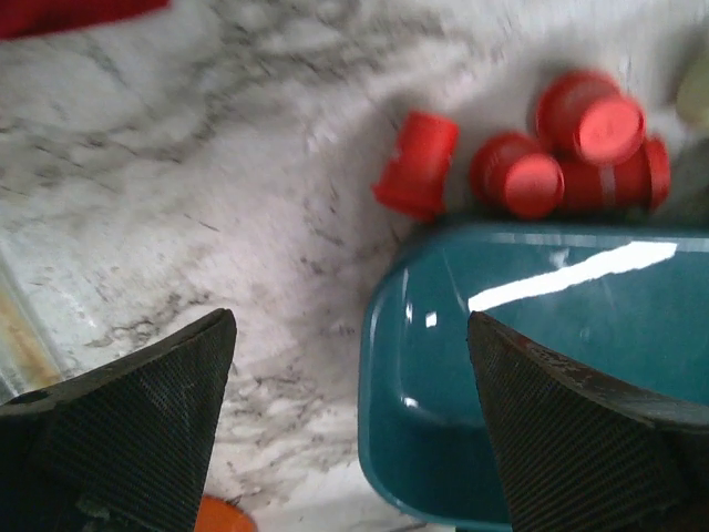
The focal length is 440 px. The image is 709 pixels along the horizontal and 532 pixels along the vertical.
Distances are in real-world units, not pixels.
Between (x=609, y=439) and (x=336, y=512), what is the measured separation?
1.014ft

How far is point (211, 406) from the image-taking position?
0.13 m

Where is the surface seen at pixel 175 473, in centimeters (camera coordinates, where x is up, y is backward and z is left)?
(-4.9, -10.2, 4.3)

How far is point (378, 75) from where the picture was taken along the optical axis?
200 millimetres

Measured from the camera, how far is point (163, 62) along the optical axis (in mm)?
206

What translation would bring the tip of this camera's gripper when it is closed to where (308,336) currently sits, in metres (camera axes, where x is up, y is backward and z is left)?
(-0.023, -0.113, 0.021)

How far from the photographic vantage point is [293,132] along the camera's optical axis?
0.21 meters

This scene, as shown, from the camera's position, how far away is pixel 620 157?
0.556ft

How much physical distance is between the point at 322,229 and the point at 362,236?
0.02m

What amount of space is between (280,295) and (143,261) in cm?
8.3

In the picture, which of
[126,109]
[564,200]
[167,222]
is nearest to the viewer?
[564,200]

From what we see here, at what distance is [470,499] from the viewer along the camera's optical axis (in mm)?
248

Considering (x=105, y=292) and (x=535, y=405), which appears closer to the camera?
(x=535, y=405)

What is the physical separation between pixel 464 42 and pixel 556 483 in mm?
179

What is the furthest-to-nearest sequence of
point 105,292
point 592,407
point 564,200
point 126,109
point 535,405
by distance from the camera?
point 105,292 → point 126,109 → point 564,200 → point 535,405 → point 592,407

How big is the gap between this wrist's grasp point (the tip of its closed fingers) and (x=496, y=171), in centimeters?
9.6

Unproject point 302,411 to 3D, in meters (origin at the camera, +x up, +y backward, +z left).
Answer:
(-0.095, -0.287, 0.034)

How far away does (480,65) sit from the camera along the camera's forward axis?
0.20m

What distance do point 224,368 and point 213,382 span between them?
1.1 cm

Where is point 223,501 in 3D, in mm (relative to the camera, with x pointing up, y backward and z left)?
(-178, -328, 100)

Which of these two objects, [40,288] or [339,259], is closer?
[339,259]

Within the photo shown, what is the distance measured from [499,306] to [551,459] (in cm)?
16.2

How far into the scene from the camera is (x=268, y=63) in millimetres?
202

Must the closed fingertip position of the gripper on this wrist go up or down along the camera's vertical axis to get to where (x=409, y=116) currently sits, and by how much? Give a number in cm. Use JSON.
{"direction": "up", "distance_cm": 8.5}

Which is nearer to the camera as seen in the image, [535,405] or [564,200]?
[535,405]

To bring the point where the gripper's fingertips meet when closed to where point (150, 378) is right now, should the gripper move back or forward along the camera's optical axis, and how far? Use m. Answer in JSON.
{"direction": "back", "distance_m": 0.060}

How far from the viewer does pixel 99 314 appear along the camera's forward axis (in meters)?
0.27
